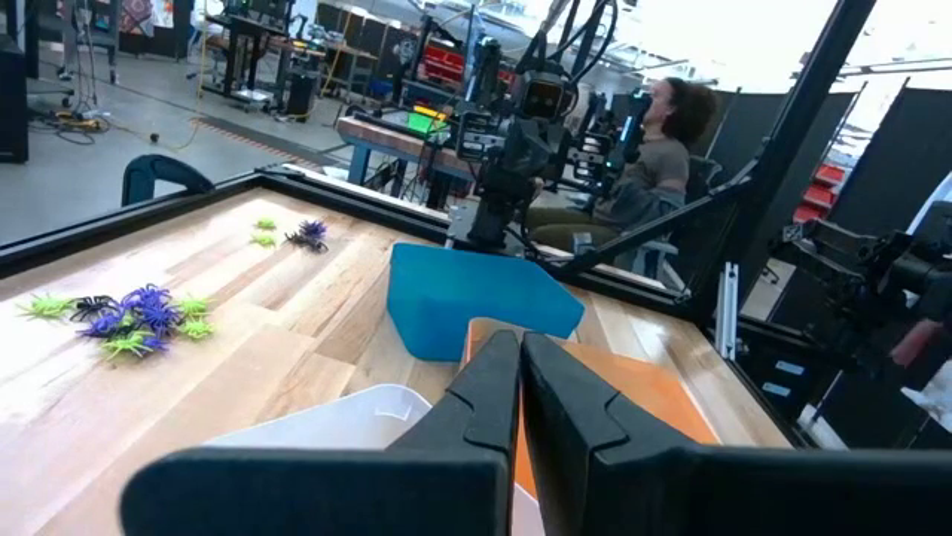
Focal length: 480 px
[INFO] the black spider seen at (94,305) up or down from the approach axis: down
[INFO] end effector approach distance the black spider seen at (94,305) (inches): 9.5
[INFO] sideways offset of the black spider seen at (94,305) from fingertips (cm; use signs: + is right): -31.1
